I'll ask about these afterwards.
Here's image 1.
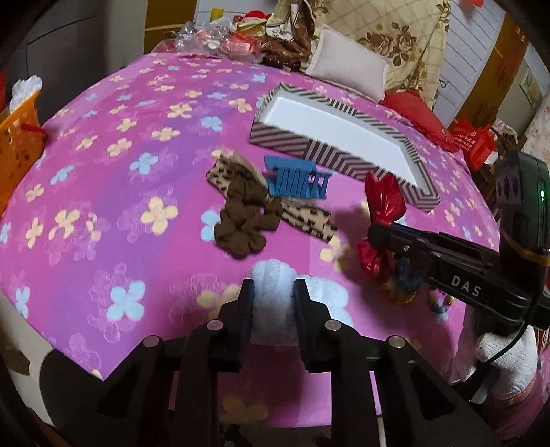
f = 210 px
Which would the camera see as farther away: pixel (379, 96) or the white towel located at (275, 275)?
Pixel (379, 96) is the more distant one.
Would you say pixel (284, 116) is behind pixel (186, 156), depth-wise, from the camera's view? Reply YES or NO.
YES
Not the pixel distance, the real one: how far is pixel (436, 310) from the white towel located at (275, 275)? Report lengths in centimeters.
Straight line: 23.3 centimeters.
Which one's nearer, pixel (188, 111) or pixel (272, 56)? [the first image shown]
It's pixel (188, 111).
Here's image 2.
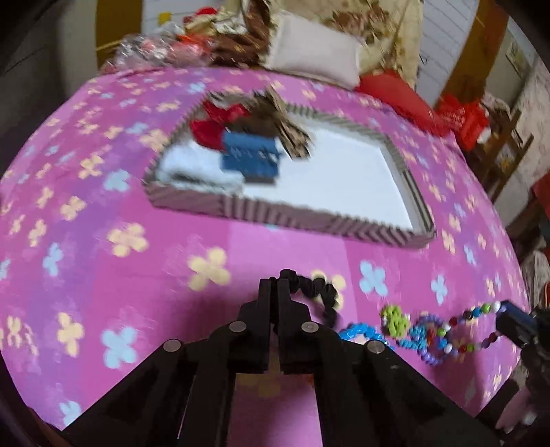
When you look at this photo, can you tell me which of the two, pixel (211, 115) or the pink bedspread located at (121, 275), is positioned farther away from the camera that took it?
Pixel (211, 115) lies farther out.
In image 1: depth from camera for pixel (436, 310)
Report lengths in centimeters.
It's roughly 19.6 centimeters from the lens.
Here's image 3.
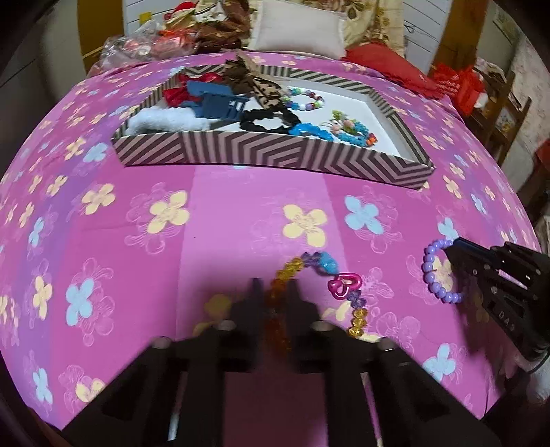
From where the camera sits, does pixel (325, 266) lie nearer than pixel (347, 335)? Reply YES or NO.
NO
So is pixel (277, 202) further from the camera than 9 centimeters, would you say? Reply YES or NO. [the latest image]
YES
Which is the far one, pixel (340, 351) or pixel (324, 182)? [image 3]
That would be pixel (324, 182).
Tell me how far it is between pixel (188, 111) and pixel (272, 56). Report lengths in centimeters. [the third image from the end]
Estimated: 69.1 centimeters.
